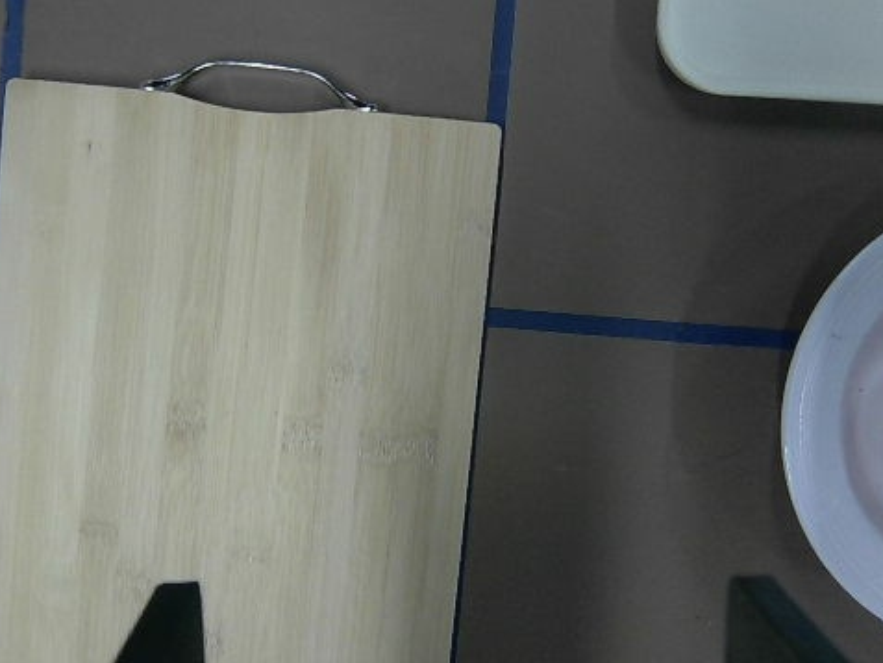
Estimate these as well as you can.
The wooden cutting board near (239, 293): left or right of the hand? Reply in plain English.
Looks like left.
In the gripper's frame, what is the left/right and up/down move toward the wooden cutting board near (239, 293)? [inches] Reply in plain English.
It's 3.4 inches left and 1.2 inches up.
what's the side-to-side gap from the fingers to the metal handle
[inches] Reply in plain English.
Maybe 4.7 inches left.
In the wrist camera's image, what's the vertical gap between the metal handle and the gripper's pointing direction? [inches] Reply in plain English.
About 5.2 inches up.
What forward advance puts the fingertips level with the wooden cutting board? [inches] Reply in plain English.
10.3 inches more.
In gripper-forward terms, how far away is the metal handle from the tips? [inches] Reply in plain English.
Looks like 10.7 inches.
